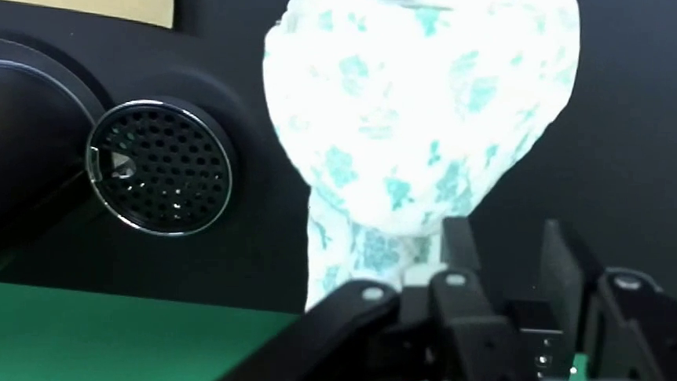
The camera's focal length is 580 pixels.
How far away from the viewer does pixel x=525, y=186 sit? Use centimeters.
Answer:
Depth: 38.8 cm.
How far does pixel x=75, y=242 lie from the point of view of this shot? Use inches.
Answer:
17.5 in or so.
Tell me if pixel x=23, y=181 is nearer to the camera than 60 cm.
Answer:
Yes
